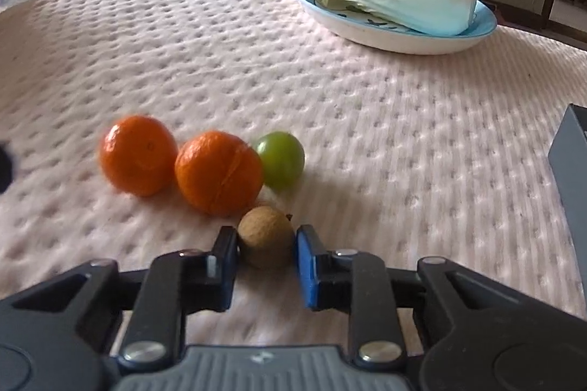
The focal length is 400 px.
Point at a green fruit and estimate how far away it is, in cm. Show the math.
Location: (282, 160)
Edge pixels: (273, 131), (291, 191)
Apparent size = sqrt((291 - 273)**2 + (191 - 131)**2) = 63 px
Physical size ~ 3.1 cm
Distance from the camera = focal length * physical size / apparent size = 400 * 3.1 / 63 = 19.7 cm
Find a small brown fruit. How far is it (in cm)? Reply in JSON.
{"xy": [266, 245], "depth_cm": 13.9}
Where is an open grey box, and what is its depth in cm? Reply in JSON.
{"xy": [583, 184], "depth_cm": 16.4}
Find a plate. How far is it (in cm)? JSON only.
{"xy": [393, 40], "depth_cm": 29.6}
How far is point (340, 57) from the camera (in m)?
0.316
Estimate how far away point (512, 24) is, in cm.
171.9
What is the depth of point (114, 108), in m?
0.257
